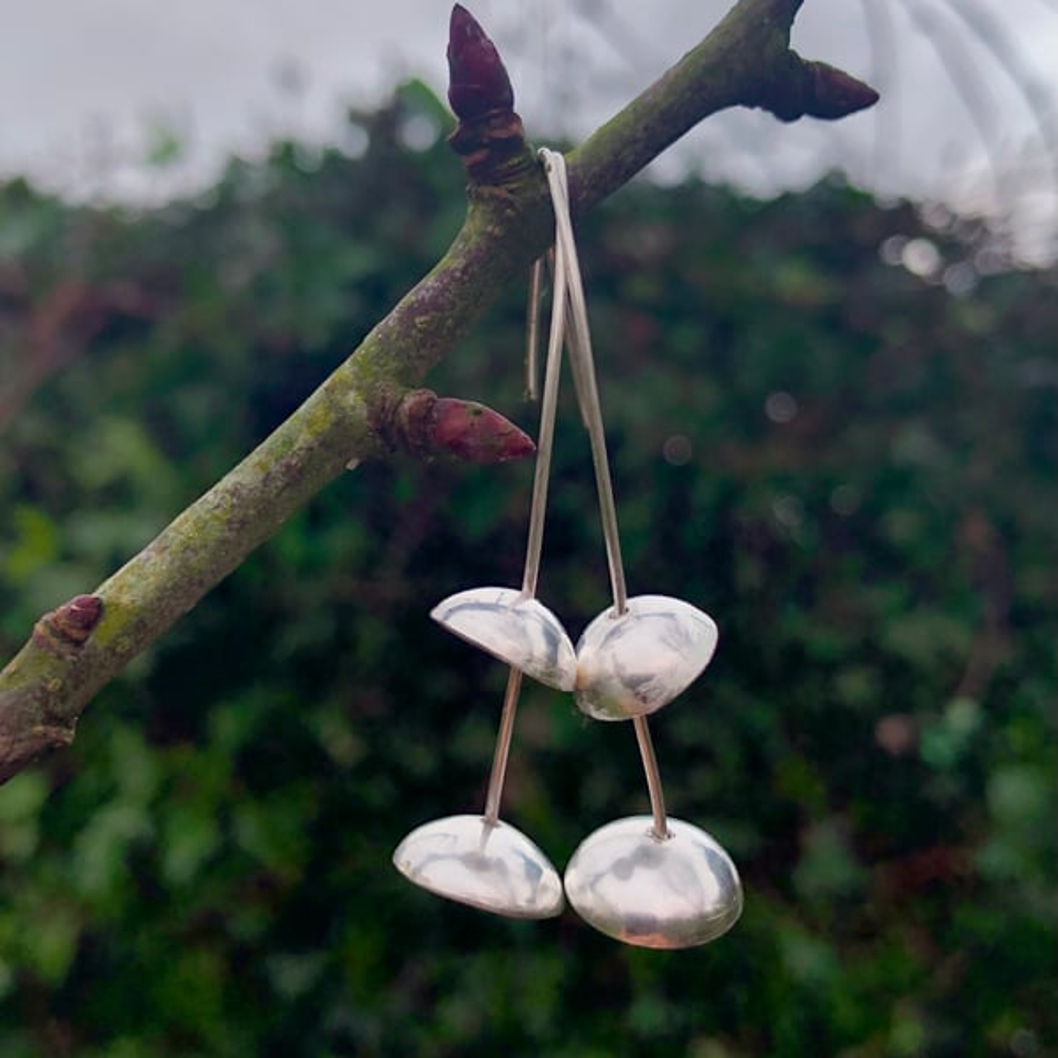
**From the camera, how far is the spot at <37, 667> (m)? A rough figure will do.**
Estimated at 0.12 m.

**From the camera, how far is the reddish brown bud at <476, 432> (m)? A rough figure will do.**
Estimated at 0.13 m.

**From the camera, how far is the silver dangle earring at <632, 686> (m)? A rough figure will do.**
Estimated at 0.14 m.

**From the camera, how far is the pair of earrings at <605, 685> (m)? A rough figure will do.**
Estimated at 0.14 m.

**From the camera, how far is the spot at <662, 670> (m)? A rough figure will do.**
Estimated at 0.14 m.

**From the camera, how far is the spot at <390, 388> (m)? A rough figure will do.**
Estimated at 0.13 m.

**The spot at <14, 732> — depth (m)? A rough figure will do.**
The camera is 0.12 m from the spot at <14, 732>.

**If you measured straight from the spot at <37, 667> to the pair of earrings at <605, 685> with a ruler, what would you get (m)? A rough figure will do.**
They're about 0.04 m apart.

